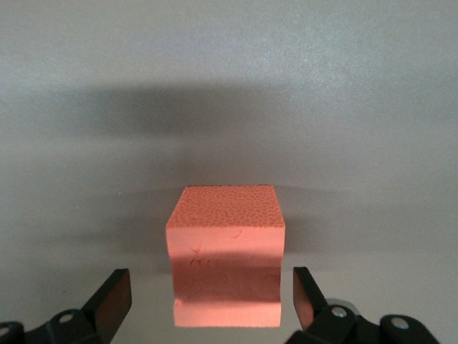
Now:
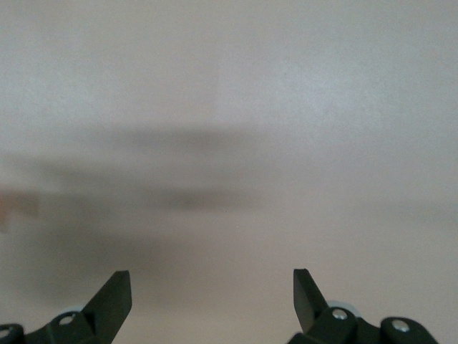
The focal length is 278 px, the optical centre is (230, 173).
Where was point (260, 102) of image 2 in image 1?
[75, 74]
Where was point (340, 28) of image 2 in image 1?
out of view
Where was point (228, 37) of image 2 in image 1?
out of view
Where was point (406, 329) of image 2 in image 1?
on the gripper
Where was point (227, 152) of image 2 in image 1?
[36, 184]
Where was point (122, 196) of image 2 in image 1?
out of view
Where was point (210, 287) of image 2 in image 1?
out of view
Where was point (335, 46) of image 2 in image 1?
out of view
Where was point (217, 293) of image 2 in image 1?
out of view
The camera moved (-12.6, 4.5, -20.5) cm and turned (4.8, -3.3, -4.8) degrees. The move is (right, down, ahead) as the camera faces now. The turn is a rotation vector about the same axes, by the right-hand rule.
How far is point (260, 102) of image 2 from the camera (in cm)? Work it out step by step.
Same point in image 1: (75, 74)
Lens distortion: small
With the camera's turn undone = (75, 74) rotated by (-4.8, 3.3, 4.8) degrees = (106, 91)
Shift in x = 106 - 260 = -154 px
Pixels from centre = 106 - 230 = -124 px
Depth = (focal length * move right - pixels from centre * move ahead) / shift = (278 * (-12.6) - (-124) * (-20.5)) / (-154) = (-3502.8 - 2542) / (-154) = -6044.8 / (-154) = 39.3 cm
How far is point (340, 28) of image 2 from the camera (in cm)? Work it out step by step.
Same point in image 1: out of view, so can't triangulate
Depth by eye ≈ 36.1 cm
